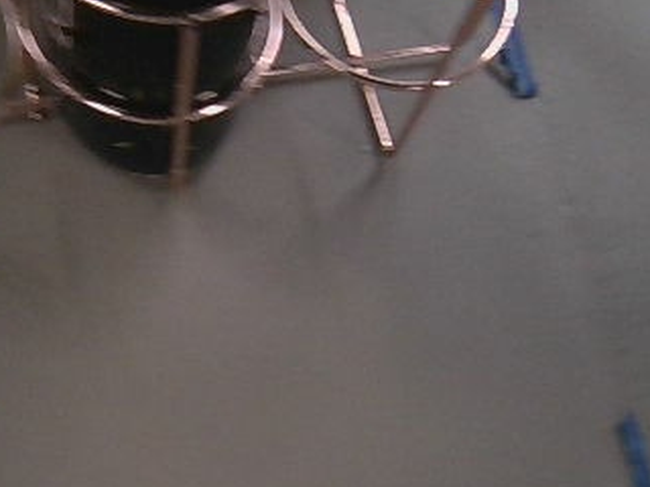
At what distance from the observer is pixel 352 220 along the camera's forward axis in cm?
39.4

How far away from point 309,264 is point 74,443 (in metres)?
0.118

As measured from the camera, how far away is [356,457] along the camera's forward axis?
1.188ft

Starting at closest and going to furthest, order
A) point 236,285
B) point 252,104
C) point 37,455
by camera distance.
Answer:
point 37,455, point 236,285, point 252,104

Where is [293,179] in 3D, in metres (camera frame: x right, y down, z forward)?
(-0.013, -0.027, 0.398)

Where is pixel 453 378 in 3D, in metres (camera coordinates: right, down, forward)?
(0.051, 0.053, 0.377)

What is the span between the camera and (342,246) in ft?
1.280

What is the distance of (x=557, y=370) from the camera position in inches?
15.06

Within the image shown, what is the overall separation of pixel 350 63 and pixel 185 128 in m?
0.090

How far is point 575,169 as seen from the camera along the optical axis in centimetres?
41.3

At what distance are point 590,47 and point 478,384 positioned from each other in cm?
16.1

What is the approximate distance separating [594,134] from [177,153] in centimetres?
17.8

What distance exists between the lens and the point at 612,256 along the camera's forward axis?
0.401 metres

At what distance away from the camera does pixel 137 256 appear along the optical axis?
14.96 inches

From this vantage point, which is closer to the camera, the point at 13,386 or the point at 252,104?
the point at 13,386

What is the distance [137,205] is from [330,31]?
116 mm

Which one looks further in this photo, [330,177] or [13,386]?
[330,177]

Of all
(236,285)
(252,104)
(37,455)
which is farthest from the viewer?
(252,104)

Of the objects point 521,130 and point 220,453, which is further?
point 521,130

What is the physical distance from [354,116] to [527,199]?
0.263 ft

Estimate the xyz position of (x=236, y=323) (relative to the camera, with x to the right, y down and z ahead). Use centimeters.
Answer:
(-3.5, 3.2, 37.5)

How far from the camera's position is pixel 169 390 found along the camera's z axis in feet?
1.192

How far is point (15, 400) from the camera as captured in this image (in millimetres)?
355
